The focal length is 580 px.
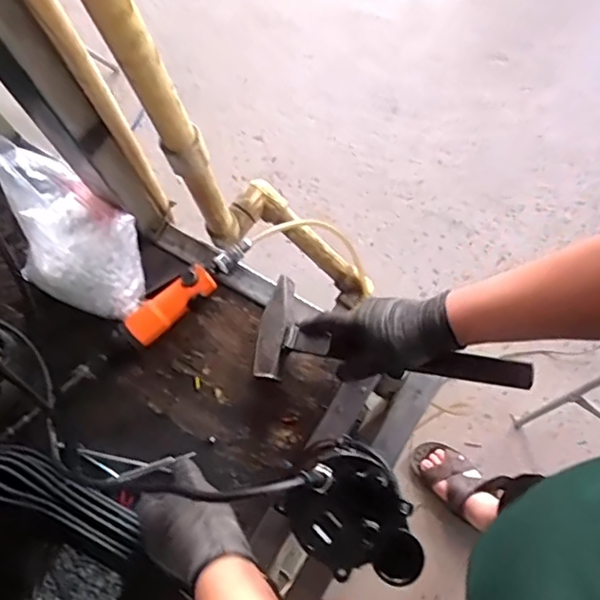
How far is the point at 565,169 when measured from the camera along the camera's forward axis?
1668 millimetres

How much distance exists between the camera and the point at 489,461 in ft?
4.680

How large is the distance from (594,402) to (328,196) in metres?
0.909

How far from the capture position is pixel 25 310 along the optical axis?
75.2 cm

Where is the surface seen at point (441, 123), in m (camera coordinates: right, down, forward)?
(0.432, -0.535, 1.763)

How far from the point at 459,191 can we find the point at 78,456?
51.32 inches

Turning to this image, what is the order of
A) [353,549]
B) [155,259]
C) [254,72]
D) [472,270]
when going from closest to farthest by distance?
[353,549] < [155,259] < [472,270] < [254,72]

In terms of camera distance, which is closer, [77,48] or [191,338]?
[77,48]

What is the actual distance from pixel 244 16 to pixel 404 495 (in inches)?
59.97

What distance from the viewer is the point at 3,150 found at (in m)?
0.621

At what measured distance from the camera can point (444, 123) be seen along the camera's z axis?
1759 millimetres

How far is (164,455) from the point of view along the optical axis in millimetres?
687

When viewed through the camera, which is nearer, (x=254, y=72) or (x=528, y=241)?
(x=528, y=241)

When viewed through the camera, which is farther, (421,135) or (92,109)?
(421,135)

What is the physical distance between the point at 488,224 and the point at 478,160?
0.210m

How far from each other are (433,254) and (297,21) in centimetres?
90.7

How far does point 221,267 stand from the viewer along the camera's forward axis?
0.726 metres

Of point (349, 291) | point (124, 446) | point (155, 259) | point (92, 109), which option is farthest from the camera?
point (349, 291)

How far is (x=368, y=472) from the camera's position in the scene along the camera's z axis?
44.7 centimetres

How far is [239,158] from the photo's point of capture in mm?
1709

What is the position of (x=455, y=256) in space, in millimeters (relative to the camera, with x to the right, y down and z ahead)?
(430, -119, 1598)

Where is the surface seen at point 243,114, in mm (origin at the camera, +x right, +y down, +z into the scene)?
(-170, -561, 1772)

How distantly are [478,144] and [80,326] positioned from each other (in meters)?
1.370
